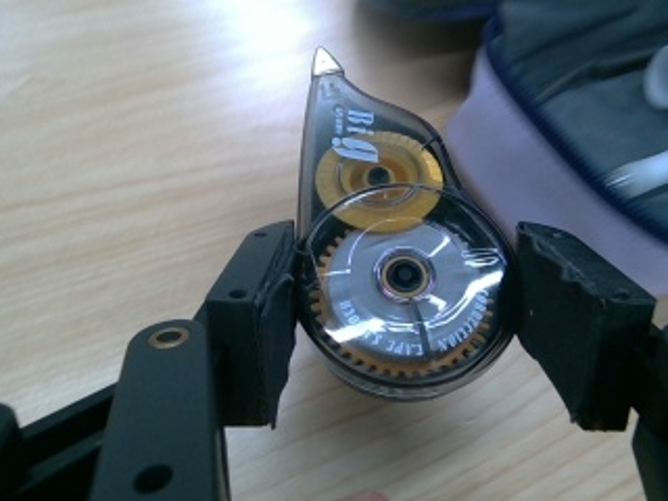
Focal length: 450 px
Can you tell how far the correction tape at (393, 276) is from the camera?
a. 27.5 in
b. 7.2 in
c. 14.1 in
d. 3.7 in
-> d.
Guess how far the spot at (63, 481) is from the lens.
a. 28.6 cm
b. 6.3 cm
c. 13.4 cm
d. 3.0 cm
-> b.
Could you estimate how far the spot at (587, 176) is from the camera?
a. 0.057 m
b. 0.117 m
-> b.
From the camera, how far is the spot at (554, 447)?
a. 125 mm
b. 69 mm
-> a.
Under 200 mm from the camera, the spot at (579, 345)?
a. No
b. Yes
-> b.
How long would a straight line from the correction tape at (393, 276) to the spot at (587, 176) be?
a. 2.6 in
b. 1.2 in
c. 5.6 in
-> a.
